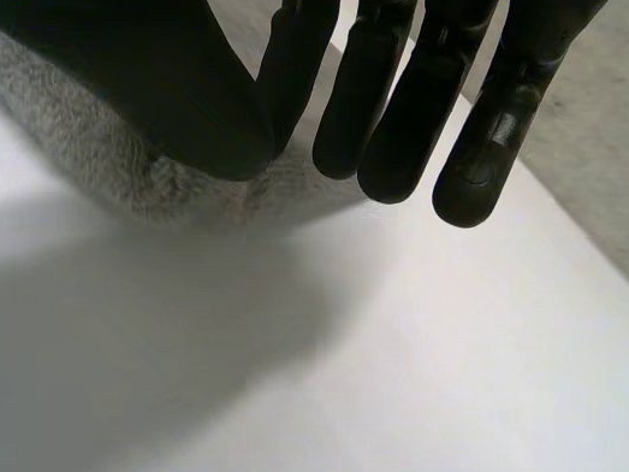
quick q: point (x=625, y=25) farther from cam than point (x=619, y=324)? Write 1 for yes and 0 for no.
1
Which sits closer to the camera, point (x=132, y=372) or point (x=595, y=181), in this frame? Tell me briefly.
Point (x=132, y=372) is closer to the camera.
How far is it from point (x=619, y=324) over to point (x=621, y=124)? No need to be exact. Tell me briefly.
~0.24m
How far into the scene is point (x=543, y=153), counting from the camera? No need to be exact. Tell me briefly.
0.60m or so.
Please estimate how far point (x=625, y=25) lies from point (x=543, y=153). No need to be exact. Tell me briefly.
Looks like 0.17m.
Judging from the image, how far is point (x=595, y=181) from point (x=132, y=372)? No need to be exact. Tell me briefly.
Around 0.58m, point to point.
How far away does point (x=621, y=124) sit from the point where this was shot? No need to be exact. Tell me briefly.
Roughly 0.54m from the viewpoint.
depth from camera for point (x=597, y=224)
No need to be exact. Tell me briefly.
0.58m or so.
